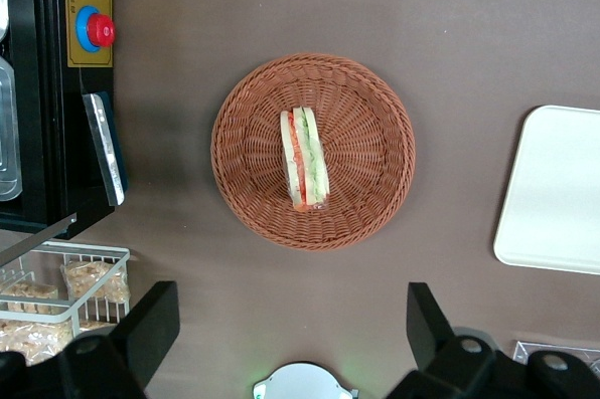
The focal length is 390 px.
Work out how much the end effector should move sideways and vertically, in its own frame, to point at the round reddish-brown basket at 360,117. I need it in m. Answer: right: 0.068 / up: 0.050
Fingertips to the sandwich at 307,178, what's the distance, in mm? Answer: 351
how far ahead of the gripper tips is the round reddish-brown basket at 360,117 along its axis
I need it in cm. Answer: 43.0
